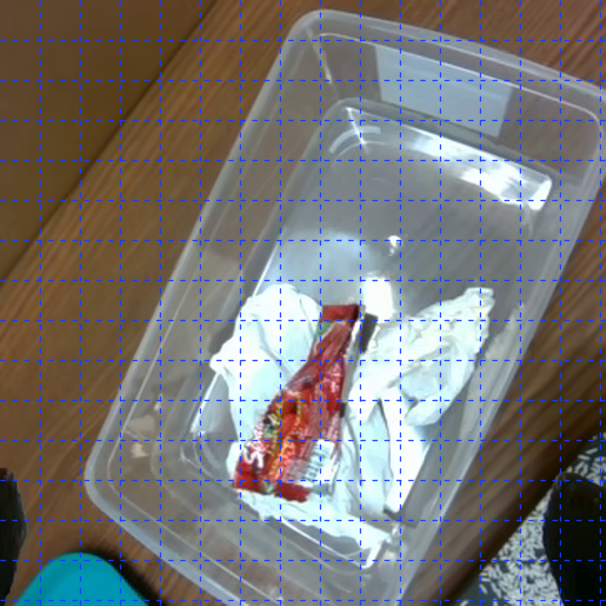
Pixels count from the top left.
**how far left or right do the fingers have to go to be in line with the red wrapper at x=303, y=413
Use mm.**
Best guess: 13 mm to the right.

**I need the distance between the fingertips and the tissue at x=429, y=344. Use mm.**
266 mm.

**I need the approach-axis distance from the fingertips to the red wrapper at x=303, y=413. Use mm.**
About 212 mm along the axis.

